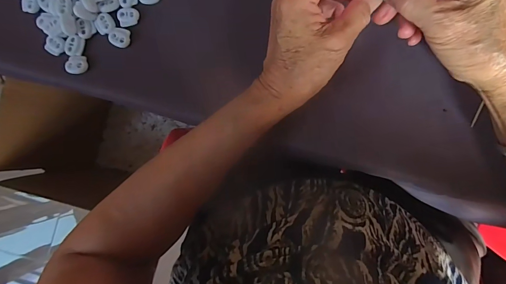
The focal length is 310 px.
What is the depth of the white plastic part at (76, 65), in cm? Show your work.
Edge pixels: (64, 65), (88, 65)
Actual size ≈ 2.6 cm
Size in pixels = 88 − 64 = 24 px
Distance from the camera = focal length × actual size / size in pixels = 310 × 2.6 / 24 = 33.6 cm
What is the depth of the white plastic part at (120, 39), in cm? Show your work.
Edge pixels: (107, 38), (130, 38)
Actual size ≈ 2.4 cm
Size in pixels = 130 − 107 = 23 px
Distance from the camera = focal length × actual size / size in pixels = 310 × 2.4 / 23 = 32.3 cm
